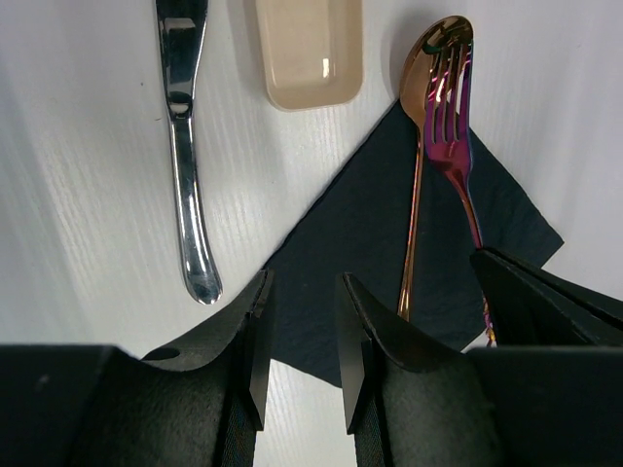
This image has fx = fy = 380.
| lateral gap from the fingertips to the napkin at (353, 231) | Right 30 millimetres |
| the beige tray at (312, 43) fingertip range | 119 millimetres |
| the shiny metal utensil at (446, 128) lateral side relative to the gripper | Right |
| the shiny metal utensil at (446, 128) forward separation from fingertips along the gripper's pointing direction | 90 millimetres |
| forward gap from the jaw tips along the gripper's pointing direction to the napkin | 73 millimetres |
